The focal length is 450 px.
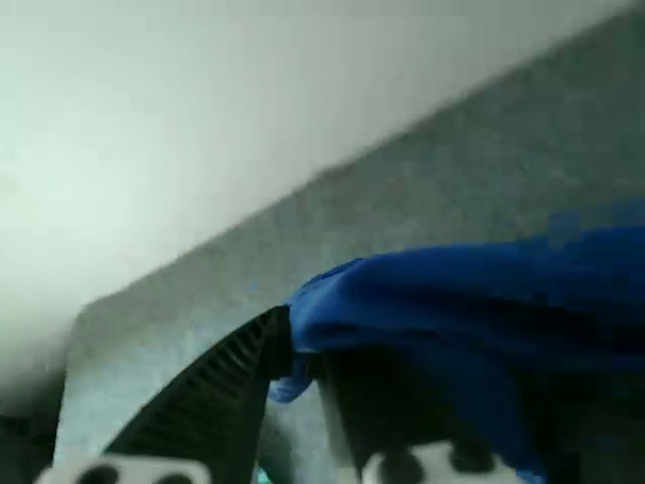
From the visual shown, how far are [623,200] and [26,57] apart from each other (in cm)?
44.7

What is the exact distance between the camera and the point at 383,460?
0.074 metres

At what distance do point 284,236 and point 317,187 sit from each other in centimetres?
6.3

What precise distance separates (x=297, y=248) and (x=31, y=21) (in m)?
0.278

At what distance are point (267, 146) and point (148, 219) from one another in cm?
16.8

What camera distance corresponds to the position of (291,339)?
4.83 inches

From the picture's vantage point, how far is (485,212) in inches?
14.11

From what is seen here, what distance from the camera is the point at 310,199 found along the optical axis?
473 mm

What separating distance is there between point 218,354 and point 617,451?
0.230 m

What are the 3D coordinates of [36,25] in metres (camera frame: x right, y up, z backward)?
(-0.209, 0.160, -0.334)

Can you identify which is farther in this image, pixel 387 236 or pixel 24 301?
pixel 24 301

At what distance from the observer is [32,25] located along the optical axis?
1.093ft

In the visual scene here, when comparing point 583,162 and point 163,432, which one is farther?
point 583,162

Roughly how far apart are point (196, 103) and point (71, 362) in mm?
367

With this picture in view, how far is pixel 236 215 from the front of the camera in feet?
1.705

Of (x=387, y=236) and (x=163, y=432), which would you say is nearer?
(x=163, y=432)

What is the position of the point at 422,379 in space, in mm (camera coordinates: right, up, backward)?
(22, -29, -97)

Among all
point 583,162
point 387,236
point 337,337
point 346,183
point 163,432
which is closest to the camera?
point 163,432

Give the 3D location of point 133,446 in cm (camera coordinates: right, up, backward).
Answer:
(-3.3, -3.5, -8.0)

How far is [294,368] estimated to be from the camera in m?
0.126

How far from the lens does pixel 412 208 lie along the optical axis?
39.8cm

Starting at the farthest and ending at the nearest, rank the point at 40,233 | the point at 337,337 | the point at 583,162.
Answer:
the point at 40,233 > the point at 583,162 > the point at 337,337

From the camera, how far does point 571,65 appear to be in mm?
390
